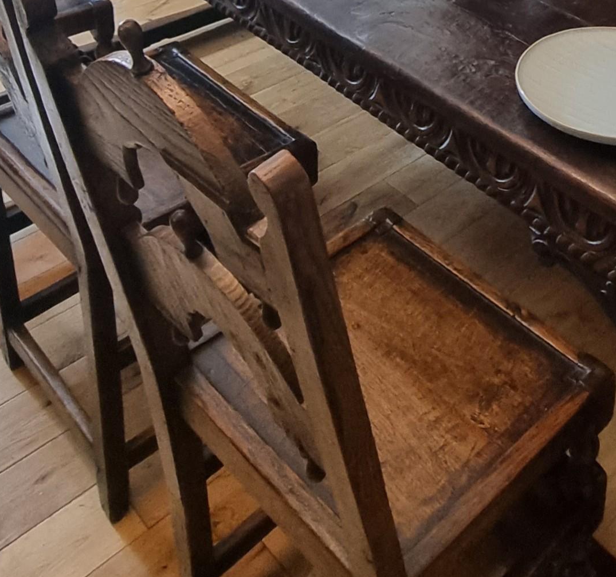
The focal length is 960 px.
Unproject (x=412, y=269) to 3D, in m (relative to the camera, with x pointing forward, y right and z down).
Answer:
(1.25, 0.14, -0.03)

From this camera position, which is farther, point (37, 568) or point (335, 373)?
point (37, 568)

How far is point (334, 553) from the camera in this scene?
95 centimetres

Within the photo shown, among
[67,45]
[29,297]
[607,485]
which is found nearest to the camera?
[67,45]

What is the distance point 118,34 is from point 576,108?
1.71ft

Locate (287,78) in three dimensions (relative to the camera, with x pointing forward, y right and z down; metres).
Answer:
(2.54, -0.05, -0.55)

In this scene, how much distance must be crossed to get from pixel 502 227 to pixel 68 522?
3.50ft

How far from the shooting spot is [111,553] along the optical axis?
1526 mm

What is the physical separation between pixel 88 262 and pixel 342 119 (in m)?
1.19

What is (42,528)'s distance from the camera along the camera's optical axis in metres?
1.57

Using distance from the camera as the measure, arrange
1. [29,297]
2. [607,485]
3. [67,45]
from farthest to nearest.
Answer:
[29,297] > [607,485] > [67,45]

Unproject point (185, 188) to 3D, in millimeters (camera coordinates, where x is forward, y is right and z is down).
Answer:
(766, -93, -79)

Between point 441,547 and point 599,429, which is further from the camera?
point 599,429

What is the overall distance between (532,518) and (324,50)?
0.73 metres

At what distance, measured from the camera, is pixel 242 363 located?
106 centimetres

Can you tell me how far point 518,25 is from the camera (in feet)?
4.08

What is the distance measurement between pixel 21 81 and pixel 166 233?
34 cm

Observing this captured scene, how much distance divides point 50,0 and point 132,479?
3.07 ft

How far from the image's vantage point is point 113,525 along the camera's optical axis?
1.57m

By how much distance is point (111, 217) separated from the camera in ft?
3.35

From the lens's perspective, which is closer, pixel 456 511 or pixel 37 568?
pixel 456 511

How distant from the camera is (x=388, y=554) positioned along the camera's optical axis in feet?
2.81

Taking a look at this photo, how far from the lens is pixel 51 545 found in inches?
60.8
